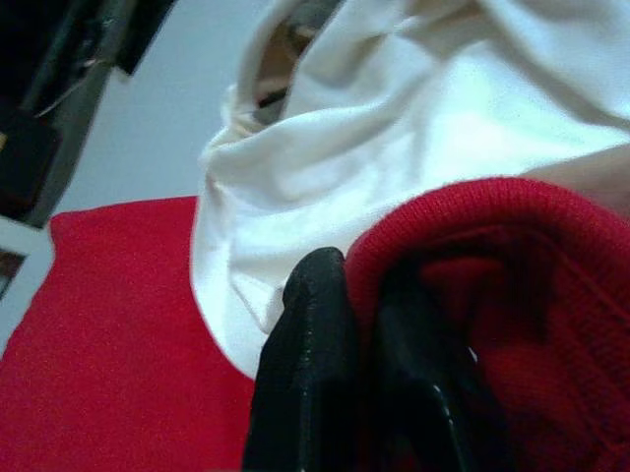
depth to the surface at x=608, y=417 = 6.0 cm
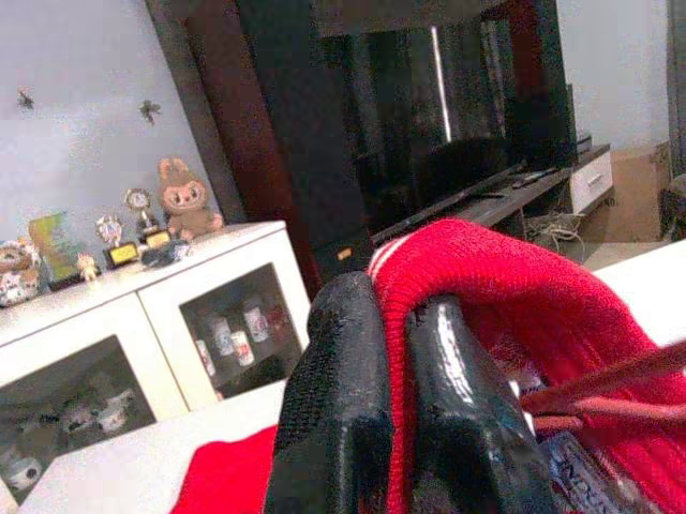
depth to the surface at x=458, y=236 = 8.9 cm
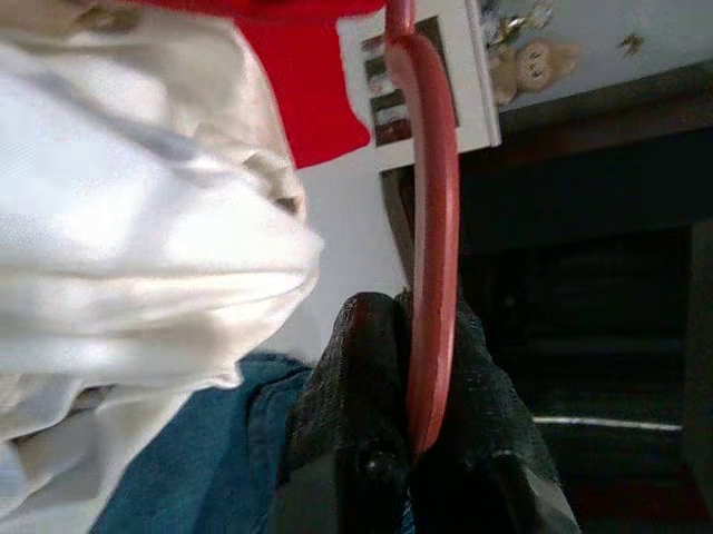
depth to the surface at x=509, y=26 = 117.6 cm
